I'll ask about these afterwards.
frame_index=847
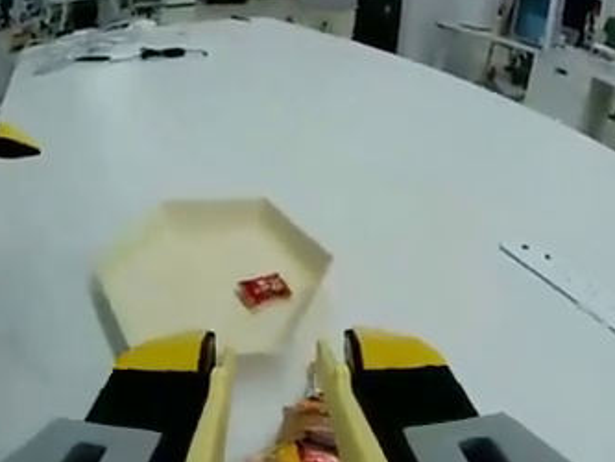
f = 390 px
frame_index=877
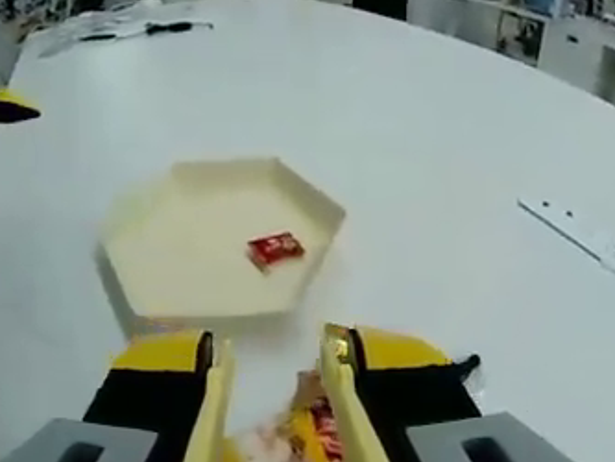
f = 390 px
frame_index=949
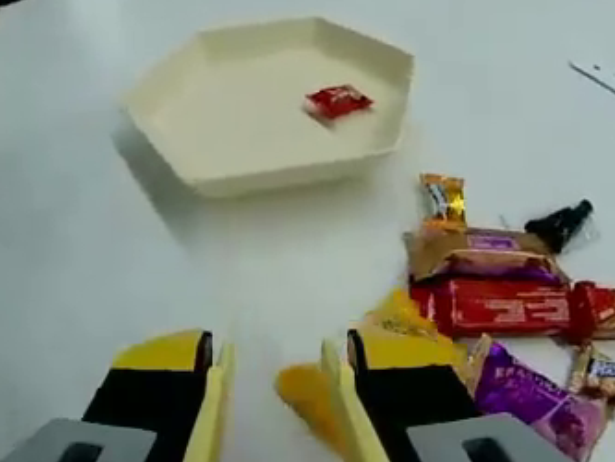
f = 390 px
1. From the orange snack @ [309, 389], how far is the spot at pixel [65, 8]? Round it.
About 74 cm.
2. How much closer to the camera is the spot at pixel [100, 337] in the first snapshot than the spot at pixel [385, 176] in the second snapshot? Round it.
15 cm.
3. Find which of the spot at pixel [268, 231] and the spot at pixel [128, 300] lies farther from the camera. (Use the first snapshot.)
The spot at pixel [268, 231].
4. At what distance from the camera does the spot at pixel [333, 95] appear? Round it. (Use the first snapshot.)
About 82 cm.
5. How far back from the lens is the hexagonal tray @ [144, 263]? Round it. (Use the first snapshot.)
About 37 cm.
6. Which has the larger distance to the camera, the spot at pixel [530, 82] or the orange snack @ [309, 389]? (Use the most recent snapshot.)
The spot at pixel [530, 82].
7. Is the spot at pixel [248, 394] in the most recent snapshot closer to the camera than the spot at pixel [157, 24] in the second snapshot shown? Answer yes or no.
Yes.
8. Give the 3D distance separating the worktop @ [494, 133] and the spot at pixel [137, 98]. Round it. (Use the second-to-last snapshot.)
About 60 cm.
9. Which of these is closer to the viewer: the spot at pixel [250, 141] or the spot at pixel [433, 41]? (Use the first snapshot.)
The spot at pixel [250, 141].
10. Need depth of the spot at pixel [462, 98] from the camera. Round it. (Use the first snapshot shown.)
About 88 cm.
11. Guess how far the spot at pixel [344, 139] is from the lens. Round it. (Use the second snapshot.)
About 51 cm.
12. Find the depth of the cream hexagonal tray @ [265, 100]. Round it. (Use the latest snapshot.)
About 29 cm.
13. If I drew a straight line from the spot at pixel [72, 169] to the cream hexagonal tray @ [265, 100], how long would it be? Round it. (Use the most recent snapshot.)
About 16 cm.
